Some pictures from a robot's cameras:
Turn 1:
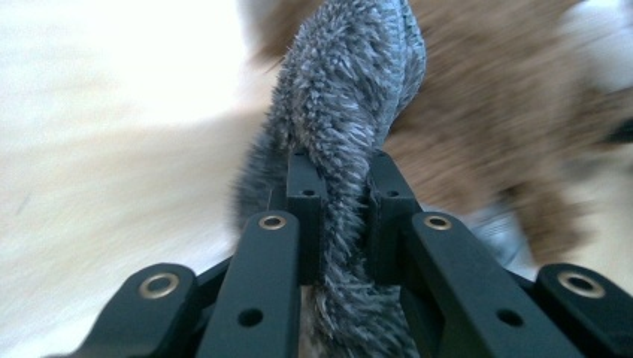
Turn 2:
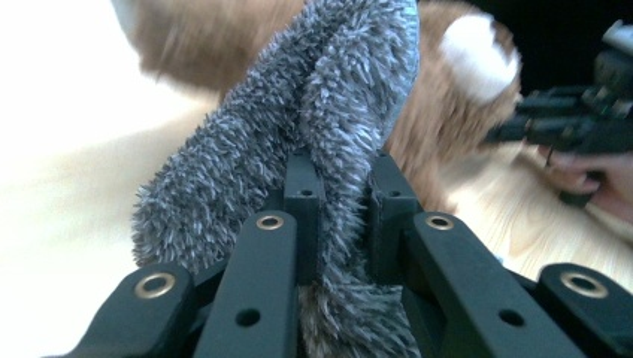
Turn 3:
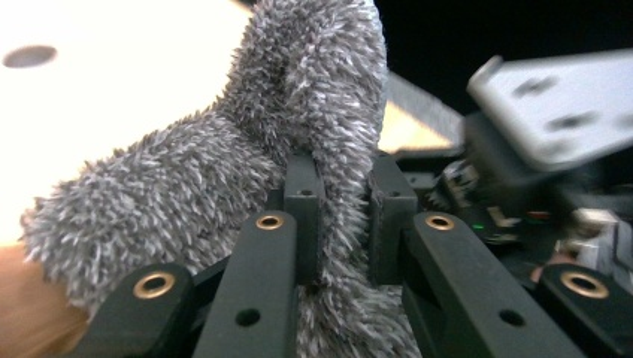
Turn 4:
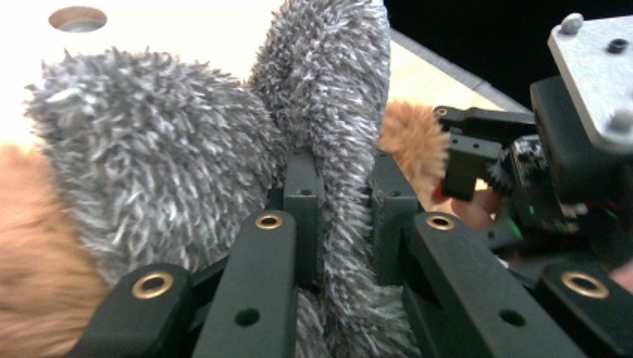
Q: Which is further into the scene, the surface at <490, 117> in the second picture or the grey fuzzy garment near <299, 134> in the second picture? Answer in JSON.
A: {"result": "surface at <490, 117> in the second picture"}
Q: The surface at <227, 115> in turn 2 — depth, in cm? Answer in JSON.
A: {"result_cm": 12.4}
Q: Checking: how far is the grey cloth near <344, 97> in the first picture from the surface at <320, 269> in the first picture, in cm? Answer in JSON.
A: {"result_cm": 5.1}
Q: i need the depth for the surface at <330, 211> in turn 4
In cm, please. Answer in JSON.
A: {"result_cm": 9.1}
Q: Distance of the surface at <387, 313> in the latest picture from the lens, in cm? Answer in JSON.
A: {"result_cm": 8.0}
